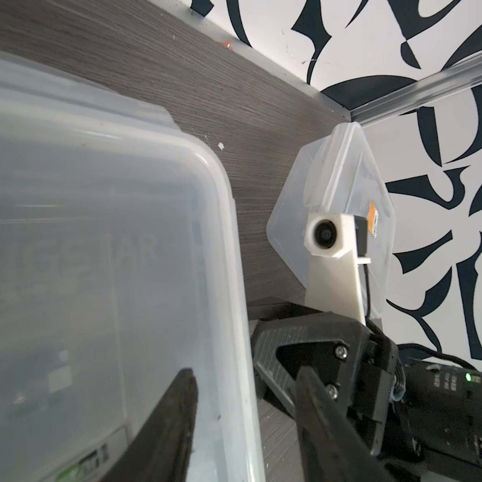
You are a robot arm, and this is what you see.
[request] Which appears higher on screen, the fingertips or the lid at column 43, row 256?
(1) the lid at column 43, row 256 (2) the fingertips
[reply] 1
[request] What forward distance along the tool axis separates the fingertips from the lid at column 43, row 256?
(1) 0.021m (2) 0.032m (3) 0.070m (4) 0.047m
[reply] 3
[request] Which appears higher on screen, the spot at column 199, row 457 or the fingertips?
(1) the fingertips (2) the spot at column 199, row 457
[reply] 1
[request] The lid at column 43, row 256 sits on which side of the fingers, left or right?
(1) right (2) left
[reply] 2
